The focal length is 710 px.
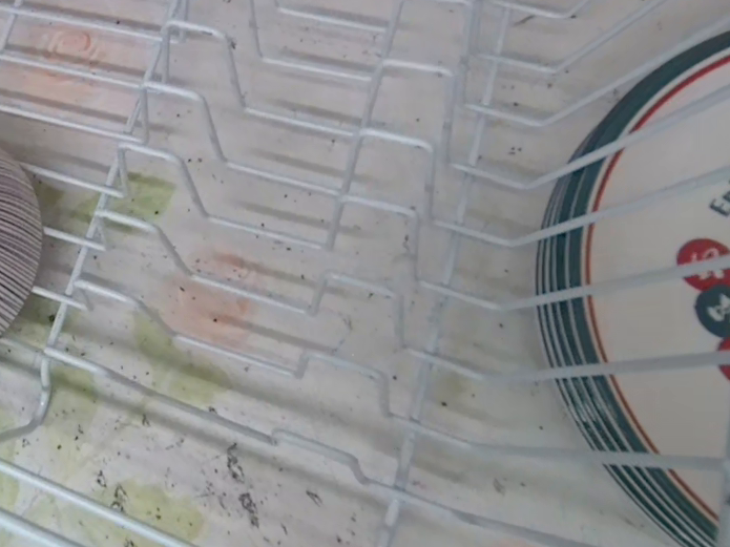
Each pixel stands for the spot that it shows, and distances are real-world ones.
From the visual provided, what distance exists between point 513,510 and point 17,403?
0.679ft

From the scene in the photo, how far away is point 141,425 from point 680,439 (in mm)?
191

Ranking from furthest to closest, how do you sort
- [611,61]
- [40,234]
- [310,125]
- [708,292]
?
[611,61] > [310,125] > [708,292] > [40,234]

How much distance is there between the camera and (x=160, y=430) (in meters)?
0.300

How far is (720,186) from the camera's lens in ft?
1.052

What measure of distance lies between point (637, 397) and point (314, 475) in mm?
114

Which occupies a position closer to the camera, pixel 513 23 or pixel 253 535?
pixel 253 535

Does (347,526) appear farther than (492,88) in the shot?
No

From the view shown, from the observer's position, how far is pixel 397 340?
32.1 cm

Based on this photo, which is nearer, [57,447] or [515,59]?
[57,447]

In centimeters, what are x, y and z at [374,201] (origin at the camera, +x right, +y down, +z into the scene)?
(0.1, -2.9, 33.2)

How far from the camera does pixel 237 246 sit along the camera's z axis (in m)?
0.326

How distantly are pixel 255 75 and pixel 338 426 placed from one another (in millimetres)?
161

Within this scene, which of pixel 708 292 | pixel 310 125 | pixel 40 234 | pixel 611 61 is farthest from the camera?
pixel 611 61

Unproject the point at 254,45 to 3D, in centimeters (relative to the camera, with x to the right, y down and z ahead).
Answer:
(-5.4, -10.6, 35.3)

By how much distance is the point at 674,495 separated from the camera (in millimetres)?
272

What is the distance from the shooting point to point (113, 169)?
1.071 ft

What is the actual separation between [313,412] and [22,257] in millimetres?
137

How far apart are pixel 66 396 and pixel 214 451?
0.070 meters

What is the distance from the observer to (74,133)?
33.2cm

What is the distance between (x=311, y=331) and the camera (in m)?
0.320

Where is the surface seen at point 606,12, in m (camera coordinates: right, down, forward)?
(0.100, -0.111, 0.374)

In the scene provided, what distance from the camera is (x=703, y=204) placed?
317 millimetres
